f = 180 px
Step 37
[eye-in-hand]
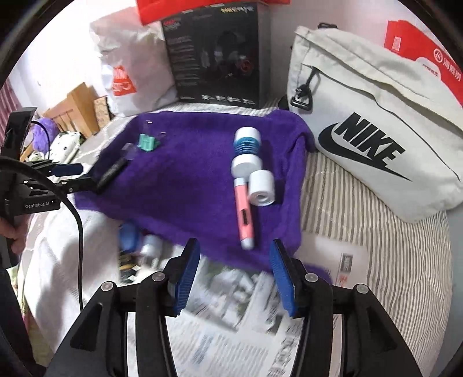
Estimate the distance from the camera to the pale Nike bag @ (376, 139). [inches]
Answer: It's about 6.2 inches away.
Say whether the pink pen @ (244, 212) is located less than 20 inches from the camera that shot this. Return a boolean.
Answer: True
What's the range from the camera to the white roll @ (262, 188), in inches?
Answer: It's about 7.3 inches away.
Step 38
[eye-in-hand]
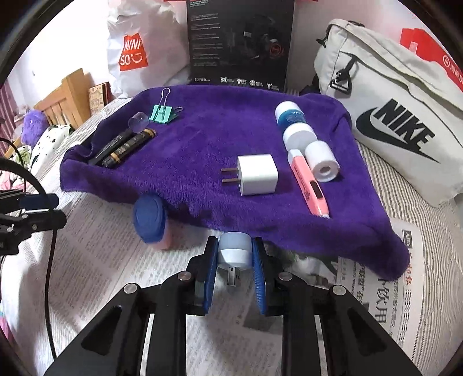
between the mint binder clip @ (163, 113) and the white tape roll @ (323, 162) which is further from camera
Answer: the mint binder clip
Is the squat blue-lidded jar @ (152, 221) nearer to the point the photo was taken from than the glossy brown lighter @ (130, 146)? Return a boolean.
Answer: True
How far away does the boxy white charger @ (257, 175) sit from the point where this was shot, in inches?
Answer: It's about 5.2 inches away.
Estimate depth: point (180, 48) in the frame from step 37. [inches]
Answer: Somewhere near 10.3 inches.
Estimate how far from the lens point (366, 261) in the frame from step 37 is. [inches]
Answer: Around 5.8 inches.
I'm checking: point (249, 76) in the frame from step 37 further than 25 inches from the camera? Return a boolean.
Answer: False
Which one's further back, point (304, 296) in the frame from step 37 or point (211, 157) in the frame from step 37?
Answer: My answer is point (211, 157) in the frame from step 37.
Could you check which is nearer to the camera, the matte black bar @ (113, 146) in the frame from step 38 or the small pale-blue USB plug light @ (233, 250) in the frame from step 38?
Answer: The nearer one is the small pale-blue USB plug light.
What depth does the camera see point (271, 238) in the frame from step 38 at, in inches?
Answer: Approximately 4.6 inches.
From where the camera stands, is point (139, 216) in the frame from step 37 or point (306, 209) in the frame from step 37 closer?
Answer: Looks like point (139, 216) in the frame from step 37.
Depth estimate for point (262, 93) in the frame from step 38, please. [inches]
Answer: The depth is 9.0 inches.
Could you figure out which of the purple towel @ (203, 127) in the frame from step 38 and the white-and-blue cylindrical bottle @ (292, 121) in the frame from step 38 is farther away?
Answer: The purple towel is further.
